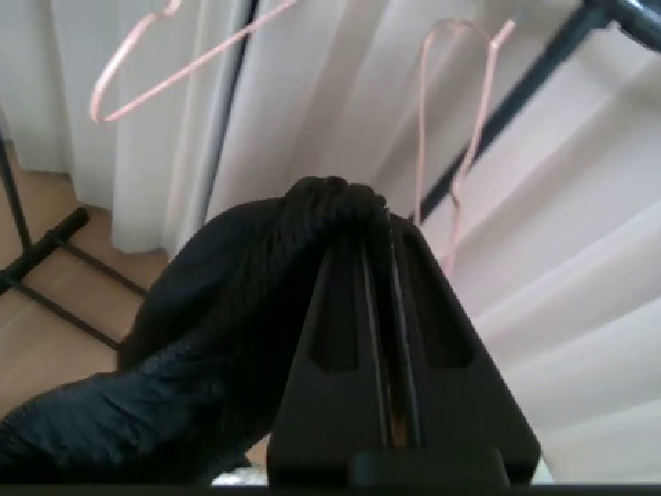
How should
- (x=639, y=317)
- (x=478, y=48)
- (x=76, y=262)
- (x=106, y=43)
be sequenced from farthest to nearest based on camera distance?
(x=76, y=262) > (x=106, y=43) > (x=639, y=317) > (x=478, y=48)

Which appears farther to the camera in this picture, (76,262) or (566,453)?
(76,262)

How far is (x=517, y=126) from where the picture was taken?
58.7 centimetres

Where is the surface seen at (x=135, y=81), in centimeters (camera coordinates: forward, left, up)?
(84.6, 36.1, 30.9)

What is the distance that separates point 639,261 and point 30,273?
1.38 metres

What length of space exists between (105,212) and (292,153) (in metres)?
0.80

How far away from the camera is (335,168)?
79.2 centimetres

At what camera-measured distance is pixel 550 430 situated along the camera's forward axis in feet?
3.44

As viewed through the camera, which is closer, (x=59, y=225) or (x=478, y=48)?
(x=478, y=48)

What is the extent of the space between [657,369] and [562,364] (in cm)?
15.9

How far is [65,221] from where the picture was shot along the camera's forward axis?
129.3 cm

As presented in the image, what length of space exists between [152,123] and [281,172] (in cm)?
29.3

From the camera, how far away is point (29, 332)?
113.3cm

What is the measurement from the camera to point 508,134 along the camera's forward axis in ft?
1.97

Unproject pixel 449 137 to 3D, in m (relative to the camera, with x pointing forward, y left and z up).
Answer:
(0.657, -0.176, 0.162)

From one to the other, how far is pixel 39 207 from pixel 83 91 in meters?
0.50

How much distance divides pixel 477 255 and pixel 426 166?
224mm

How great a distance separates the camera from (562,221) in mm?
664

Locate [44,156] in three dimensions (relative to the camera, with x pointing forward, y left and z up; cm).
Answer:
(130.2, 81.5, 26.2)

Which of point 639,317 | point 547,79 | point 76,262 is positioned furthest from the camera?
point 76,262

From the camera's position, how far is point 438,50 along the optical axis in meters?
0.59

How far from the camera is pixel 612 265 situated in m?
0.70

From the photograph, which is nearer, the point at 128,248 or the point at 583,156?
the point at 583,156
